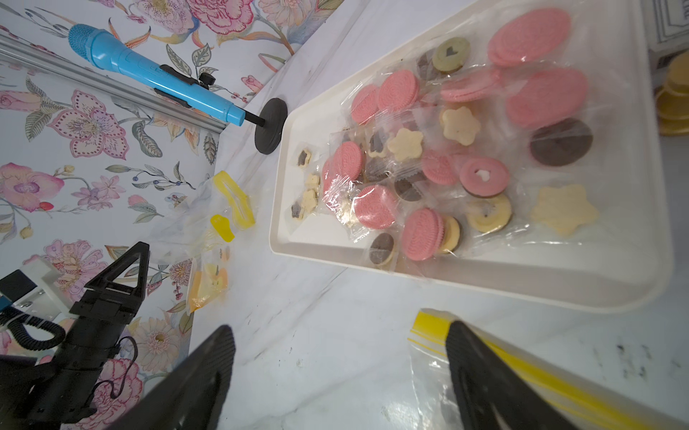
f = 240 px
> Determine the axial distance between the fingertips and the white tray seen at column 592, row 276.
about 4.7 cm
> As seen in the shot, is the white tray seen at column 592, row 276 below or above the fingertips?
above
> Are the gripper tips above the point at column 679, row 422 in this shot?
yes
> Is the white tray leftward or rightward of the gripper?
right
